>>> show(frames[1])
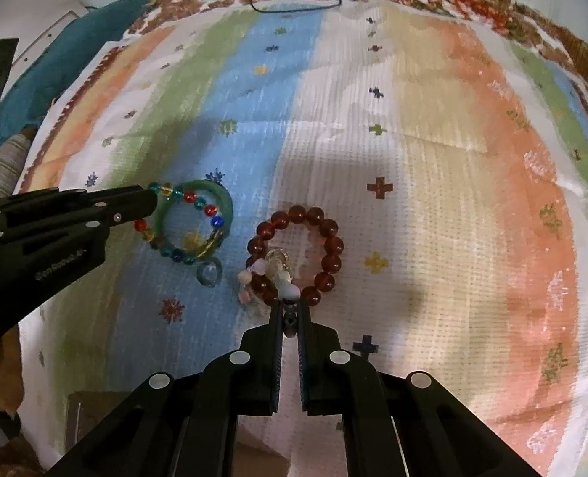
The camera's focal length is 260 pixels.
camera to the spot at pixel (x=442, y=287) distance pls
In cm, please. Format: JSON {"result_cm": 15.7}
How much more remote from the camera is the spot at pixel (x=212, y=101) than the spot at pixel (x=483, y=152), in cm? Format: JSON {"result_cm": 7.2}
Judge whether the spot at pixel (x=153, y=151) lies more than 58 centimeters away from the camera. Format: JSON {"result": false}
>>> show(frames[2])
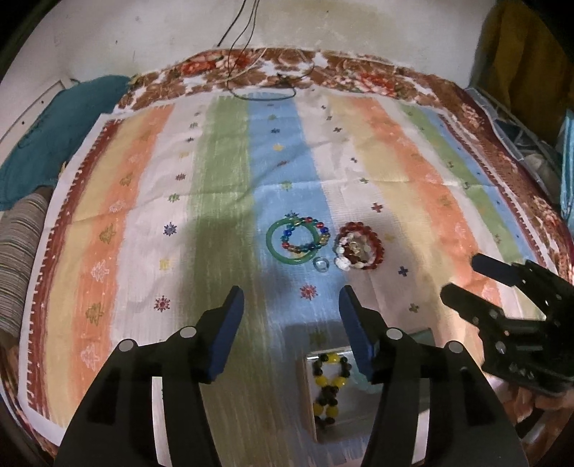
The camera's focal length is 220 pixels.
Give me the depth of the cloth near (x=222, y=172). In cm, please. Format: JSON {"result_cm": 36.7}
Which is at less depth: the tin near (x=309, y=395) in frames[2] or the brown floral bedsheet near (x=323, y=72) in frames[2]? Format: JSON {"result": "tin"}
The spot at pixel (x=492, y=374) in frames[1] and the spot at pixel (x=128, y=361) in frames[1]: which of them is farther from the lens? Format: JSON {"result": "spot at pixel (x=128, y=361) in frames[1]"}
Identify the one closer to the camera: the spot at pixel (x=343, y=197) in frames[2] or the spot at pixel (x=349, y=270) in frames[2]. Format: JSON {"result": "spot at pixel (x=349, y=270) in frames[2]"}
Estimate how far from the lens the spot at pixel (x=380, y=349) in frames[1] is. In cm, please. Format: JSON {"result_cm": 14.8}
